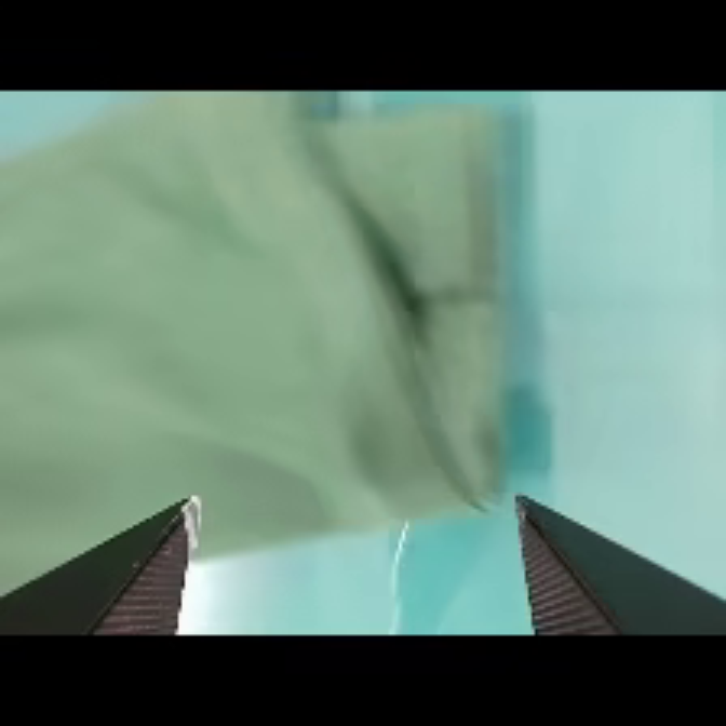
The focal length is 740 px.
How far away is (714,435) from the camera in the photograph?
243 millimetres

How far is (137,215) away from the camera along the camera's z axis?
0.251m

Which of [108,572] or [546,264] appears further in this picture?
[546,264]

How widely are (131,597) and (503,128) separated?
0.184 meters

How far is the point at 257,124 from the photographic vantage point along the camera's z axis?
0.795ft

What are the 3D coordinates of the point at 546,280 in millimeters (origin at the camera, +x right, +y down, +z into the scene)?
(74, -40, 239)

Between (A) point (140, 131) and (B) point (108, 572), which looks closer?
(B) point (108, 572)

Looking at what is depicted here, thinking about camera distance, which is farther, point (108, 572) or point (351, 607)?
point (351, 607)

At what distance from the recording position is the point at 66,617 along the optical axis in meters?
0.108

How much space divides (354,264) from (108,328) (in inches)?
3.46

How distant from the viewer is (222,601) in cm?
26.7

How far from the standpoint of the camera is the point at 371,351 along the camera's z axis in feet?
0.815

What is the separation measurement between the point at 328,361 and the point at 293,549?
6.8 centimetres

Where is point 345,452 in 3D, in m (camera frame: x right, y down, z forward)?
(0.010, 0.017, 0.255)

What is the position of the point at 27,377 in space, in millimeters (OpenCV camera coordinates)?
(-102, -9, 263)

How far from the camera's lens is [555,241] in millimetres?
237

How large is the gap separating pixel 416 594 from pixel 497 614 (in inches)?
1.13

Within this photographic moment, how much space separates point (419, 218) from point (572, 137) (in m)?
0.053

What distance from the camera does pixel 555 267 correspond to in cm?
23.9

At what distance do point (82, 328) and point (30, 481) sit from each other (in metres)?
0.059

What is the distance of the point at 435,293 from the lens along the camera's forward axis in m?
0.243
